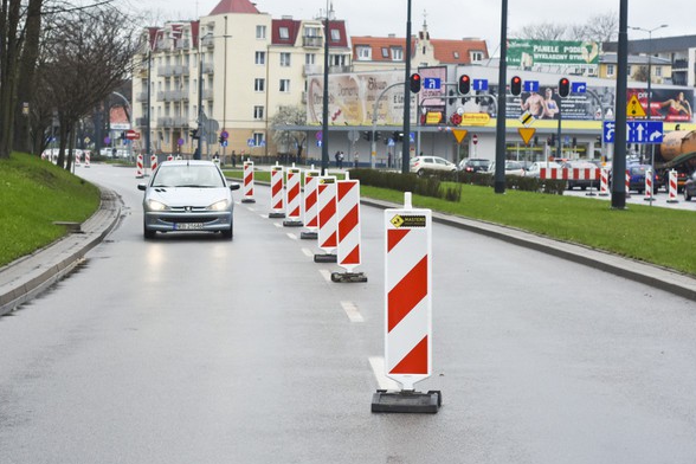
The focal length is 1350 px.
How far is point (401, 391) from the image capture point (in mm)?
8448

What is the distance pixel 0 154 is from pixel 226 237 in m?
13.0

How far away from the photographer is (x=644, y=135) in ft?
127

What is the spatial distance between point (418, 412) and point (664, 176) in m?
58.7

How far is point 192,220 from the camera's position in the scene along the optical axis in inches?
991

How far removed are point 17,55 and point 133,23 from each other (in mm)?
15934

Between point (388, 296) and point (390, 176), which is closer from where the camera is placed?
point (388, 296)

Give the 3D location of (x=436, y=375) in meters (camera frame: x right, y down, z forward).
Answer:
(0.63, 1.03, 9.66)

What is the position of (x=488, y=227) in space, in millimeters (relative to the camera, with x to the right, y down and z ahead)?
(2849, -83, 27591)

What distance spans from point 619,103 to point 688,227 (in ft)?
18.0

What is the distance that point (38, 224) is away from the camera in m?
24.2

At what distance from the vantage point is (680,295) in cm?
1556

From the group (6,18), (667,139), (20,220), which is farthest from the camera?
(667,139)

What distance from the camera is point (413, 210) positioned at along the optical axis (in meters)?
8.58

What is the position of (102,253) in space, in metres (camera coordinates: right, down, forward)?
(-4.01, 0.36, 22.01)

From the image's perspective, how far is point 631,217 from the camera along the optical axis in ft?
99.1

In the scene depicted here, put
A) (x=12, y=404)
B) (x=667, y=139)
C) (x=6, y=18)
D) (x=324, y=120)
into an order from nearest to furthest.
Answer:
(x=12, y=404) → (x=6, y=18) → (x=324, y=120) → (x=667, y=139)

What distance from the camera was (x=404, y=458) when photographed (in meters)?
6.90

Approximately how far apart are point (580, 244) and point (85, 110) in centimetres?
3432

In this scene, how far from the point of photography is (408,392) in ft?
27.6

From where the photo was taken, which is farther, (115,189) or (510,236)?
(115,189)

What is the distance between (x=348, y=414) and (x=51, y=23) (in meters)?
35.0

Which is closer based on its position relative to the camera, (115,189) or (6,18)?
(6,18)
